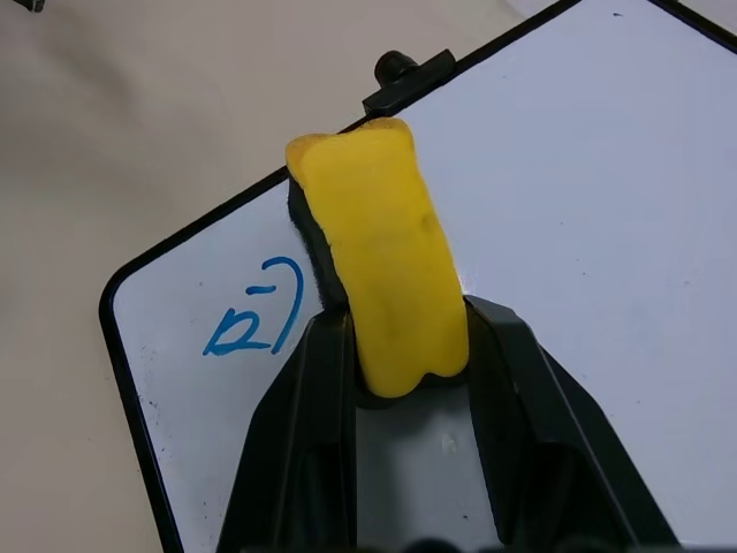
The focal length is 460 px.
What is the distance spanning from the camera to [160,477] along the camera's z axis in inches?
4.62

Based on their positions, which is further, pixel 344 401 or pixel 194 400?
pixel 194 400

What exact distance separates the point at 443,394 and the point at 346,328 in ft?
0.108

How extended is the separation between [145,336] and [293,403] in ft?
0.273

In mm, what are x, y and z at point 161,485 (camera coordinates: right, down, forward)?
(-52, 54, 117)

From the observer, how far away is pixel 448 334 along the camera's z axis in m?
0.091

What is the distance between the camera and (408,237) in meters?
0.095

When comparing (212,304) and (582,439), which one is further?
(212,304)

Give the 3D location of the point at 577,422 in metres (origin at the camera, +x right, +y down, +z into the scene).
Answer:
(0.031, 0.021, 0.065)

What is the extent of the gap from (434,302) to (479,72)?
8.8 centimetres

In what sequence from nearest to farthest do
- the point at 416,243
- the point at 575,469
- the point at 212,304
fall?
1. the point at 575,469
2. the point at 416,243
3. the point at 212,304

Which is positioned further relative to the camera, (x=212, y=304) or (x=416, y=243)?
(x=212, y=304)

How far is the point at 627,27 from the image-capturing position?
13.6 centimetres

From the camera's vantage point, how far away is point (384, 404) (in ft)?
0.332

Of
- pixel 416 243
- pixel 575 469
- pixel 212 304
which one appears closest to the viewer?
pixel 575 469

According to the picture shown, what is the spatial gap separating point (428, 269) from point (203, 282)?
0.073 meters

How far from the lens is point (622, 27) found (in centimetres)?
13.6

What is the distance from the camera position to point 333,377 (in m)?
0.071

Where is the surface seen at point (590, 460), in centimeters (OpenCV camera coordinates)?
(3.1, 2.5, 6.1)

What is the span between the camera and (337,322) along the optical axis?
0.084m

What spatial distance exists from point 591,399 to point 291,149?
81 millimetres

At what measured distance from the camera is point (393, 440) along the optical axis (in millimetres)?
101

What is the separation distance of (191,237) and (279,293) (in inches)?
1.43
